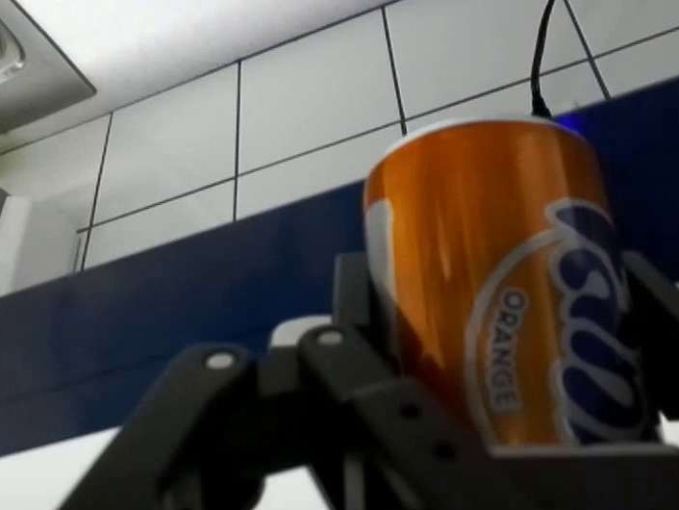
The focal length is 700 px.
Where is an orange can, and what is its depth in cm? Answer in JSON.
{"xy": [481, 214], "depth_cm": 14.0}
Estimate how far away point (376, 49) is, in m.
0.843
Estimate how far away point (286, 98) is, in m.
0.854
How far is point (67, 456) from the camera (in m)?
0.248
